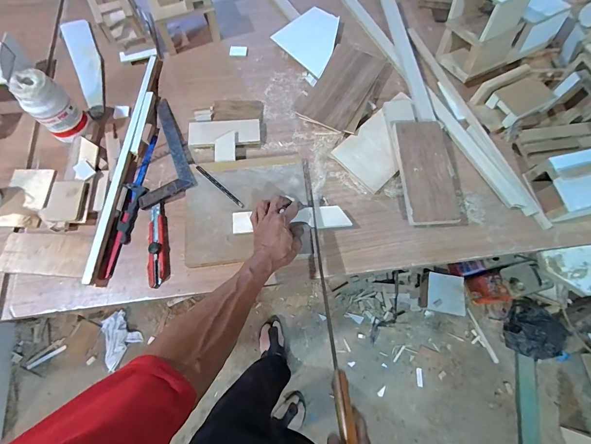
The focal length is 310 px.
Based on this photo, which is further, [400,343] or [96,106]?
[400,343]

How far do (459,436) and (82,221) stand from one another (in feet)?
4.449

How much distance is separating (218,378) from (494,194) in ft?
3.530

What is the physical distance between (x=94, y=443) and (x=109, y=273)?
0.408 meters

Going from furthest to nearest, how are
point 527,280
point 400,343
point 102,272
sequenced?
point 400,343
point 527,280
point 102,272

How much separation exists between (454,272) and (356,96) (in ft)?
2.996

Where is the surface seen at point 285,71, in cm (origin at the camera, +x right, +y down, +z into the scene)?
(-2.5, -35.5, 73.0)

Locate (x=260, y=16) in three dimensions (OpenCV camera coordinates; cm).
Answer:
(-9.1, -52.8, 79.8)

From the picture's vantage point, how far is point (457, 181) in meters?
0.626

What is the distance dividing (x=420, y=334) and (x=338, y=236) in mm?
861

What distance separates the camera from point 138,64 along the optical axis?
2.446 ft

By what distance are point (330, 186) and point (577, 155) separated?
45.5 cm

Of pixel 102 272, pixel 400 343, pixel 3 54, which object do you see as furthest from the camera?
pixel 400 343

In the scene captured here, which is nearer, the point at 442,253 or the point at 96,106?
the point at 442,253

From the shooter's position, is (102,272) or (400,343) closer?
(102,272)

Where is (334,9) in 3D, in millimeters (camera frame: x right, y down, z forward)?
(100, -548, 801)

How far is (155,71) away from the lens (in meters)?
0.720

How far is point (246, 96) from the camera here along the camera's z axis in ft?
2.329

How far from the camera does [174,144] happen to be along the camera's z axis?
64.7cm

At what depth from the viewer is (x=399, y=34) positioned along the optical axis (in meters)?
0.739

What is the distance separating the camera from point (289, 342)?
1222mm

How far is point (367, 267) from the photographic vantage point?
57.2cm

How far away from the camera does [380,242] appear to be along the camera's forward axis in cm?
58.8
